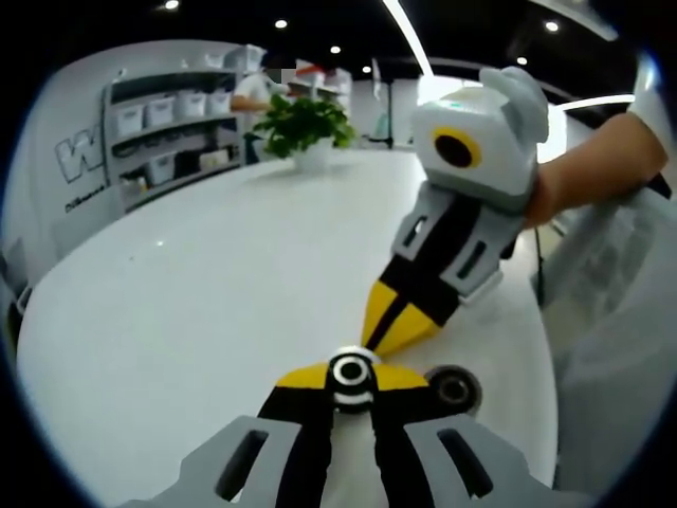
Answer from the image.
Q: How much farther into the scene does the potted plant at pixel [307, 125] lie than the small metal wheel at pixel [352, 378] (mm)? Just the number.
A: 510
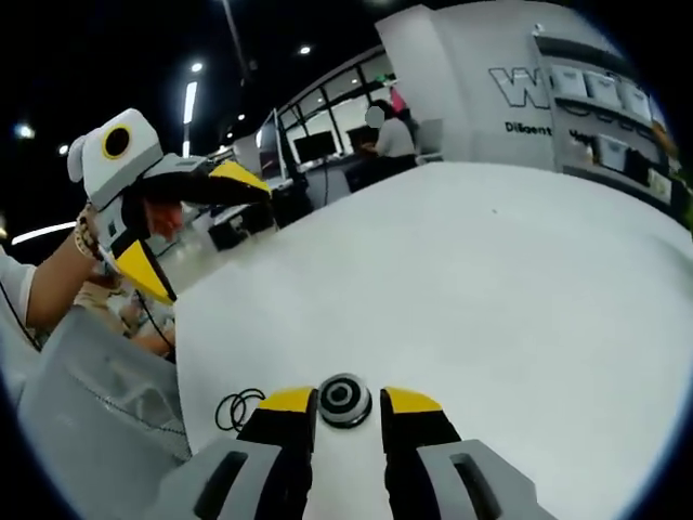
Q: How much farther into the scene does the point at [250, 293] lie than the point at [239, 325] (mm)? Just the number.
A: 67
